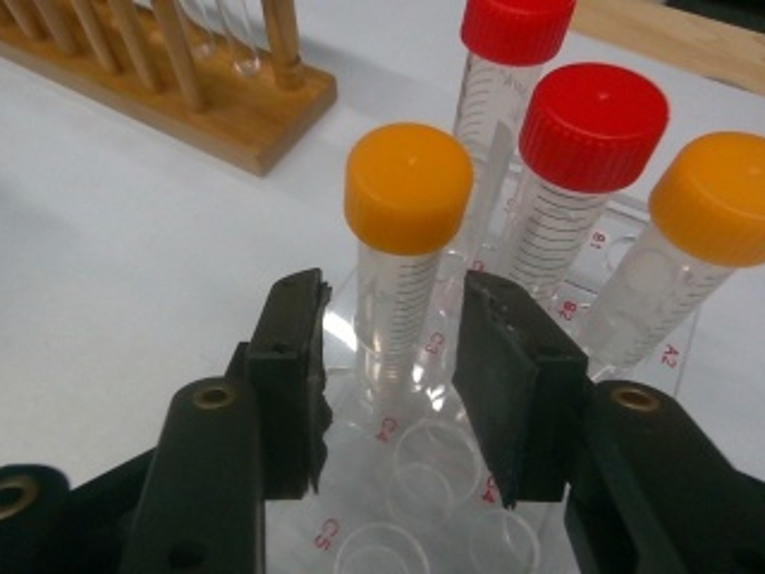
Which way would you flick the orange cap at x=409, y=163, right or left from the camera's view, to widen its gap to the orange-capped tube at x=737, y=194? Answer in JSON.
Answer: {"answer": "left"}
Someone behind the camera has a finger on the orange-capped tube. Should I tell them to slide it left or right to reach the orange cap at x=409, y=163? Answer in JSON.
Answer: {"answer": "left"}
